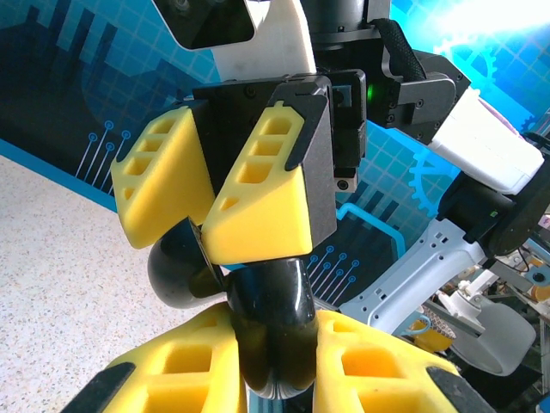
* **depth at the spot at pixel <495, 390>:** 2673 mm
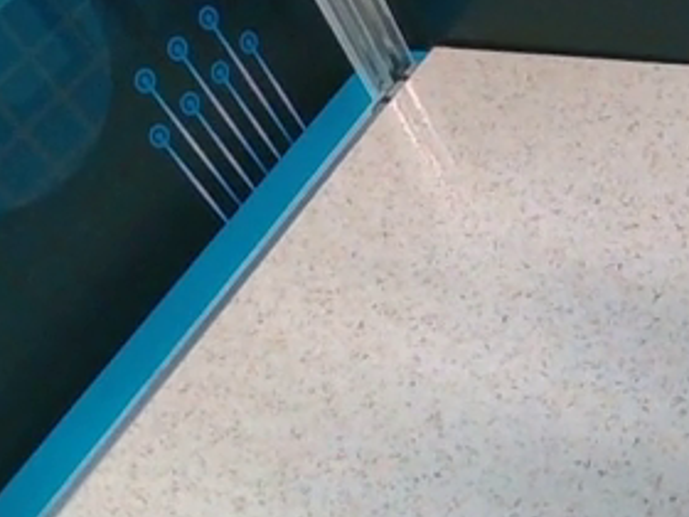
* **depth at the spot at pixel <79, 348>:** 741 mm
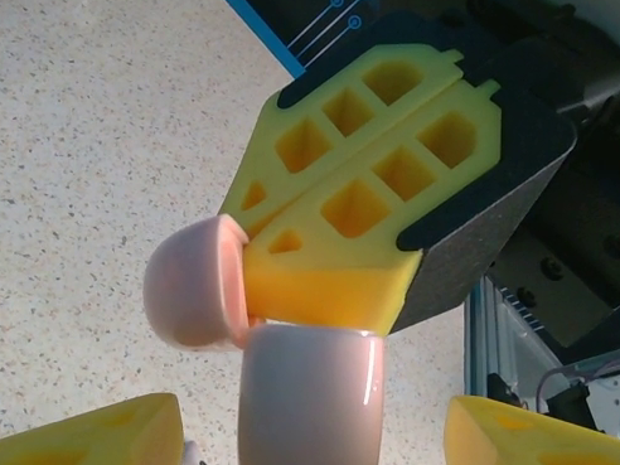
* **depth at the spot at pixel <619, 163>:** 111 mm
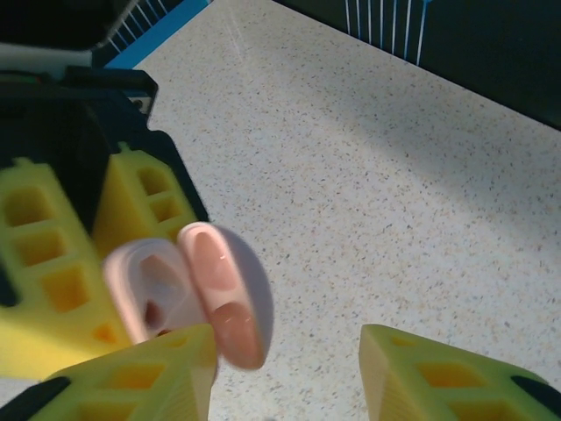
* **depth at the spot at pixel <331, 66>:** 441 mm
